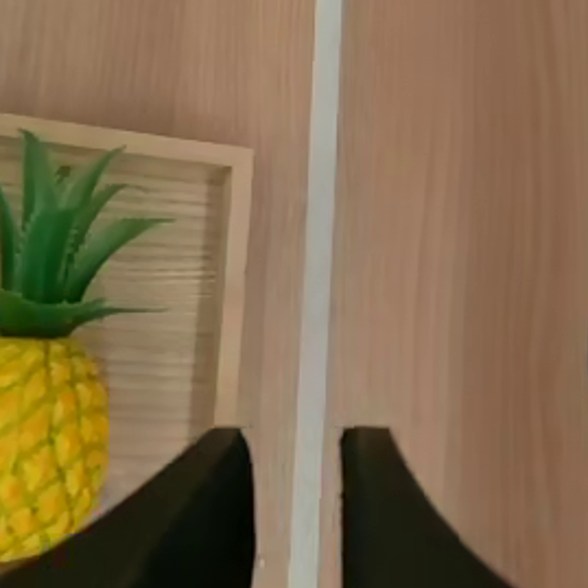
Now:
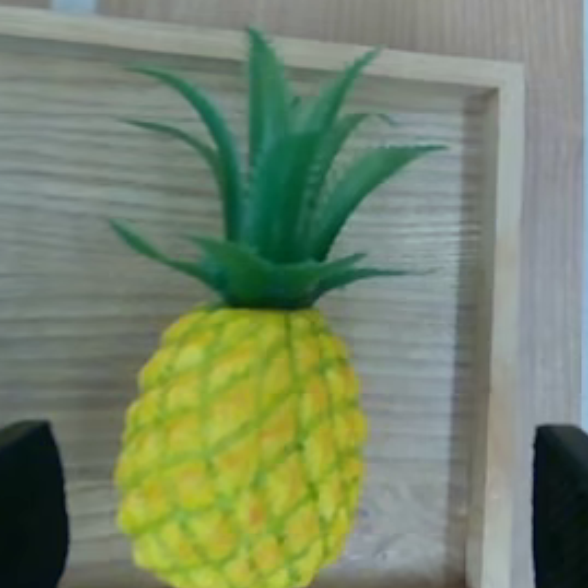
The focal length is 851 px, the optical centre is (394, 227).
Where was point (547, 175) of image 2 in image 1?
[276, 232]
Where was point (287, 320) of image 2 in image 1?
[46, 345]
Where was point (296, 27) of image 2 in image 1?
[71, 108]
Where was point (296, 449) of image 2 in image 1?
[48, 442]
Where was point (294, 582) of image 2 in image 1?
[44, 544]
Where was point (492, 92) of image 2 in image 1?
[228, 170]
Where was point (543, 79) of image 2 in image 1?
[275, 156]
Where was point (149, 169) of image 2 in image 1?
out of view
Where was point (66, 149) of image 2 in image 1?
out of view
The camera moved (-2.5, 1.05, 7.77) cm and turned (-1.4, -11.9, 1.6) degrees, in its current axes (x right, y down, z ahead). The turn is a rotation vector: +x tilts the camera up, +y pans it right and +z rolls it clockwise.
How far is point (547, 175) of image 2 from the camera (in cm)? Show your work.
Match in image 1: (276, 232)
Lens distortion: small
With the camera's turn undone = (276, 232) rotated by (1.4, 11.9, -1.6) degrees = (453, 212)
Parallax in x = 453 - 547 = -94 px
Pixels from centre = 453 - 394 = 59 px
Depth = (focal length * move right - pixels from centre * move ahead) / parallax = (851 * (-2.5) - 59 * 7.77) / (-94) = (-2127.5 - 458.43) / (-94) = -2585.93 / (-94) = 27.5 cm
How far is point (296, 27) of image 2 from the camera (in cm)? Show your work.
Match in image 1: (71, 108)
Lens distortion: small
With the camera's turn undone = (71, 108) rotated by (1.4, 11.9, -1.6) degrees = (257, 100)
Parallax in y = 100 - 27 = 73 px
Pixels from centre = 100 - 227 = -127 px
Depth = (focal length * move down - pixels from centre * move ahead) / parallax = (851 * 1.05 - (-127) * 7.77) / 73 = (893.55 - (-986.79)) / 73 = 1880.34 / 73 = 25.8 cm
